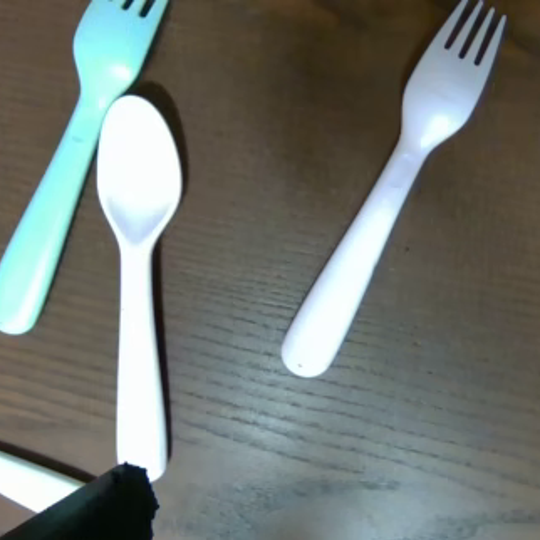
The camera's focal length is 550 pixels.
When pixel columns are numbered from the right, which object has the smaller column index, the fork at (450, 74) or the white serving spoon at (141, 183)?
the fork
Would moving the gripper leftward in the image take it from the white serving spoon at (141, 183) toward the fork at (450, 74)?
no
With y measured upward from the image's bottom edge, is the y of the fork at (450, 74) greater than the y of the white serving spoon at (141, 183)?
yes
